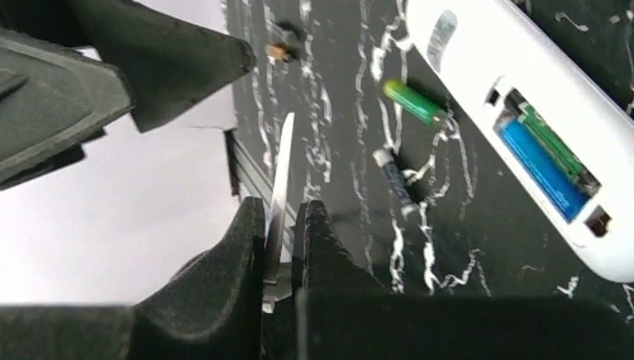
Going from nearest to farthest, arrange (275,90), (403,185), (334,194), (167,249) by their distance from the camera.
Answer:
(403,185) → (334,194) → (275,90) → (167,249)

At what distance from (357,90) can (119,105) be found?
20.6 centimetres

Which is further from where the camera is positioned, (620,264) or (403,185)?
(403,185)

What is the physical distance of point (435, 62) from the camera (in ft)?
0.736

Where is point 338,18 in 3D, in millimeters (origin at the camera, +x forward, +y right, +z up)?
(345, 14, 103)

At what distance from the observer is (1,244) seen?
64.8 centimetres

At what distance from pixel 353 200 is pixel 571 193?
22.5 centimetres

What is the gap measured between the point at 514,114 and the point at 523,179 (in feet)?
0.080

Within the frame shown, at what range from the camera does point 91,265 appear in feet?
2.327

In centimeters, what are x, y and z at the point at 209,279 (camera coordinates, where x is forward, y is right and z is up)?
(9.1, -1.8, -1.6)

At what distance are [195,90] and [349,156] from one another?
0.148m

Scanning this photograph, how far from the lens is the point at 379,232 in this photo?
1.192ft

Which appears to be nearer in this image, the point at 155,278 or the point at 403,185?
the point at 403,185

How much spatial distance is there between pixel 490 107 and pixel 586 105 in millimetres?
37

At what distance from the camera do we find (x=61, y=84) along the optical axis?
0.165 metres

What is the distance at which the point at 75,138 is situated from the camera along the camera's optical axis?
16.8cm

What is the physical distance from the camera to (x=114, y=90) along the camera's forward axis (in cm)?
16.1

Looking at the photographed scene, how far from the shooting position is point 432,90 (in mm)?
268

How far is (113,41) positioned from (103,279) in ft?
1.757

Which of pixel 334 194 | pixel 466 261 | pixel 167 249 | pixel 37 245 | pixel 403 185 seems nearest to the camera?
pixel 466 261

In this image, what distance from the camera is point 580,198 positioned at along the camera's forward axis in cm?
17.2

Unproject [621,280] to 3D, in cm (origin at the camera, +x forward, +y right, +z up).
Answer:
(17.3, 9.5, -3.1)
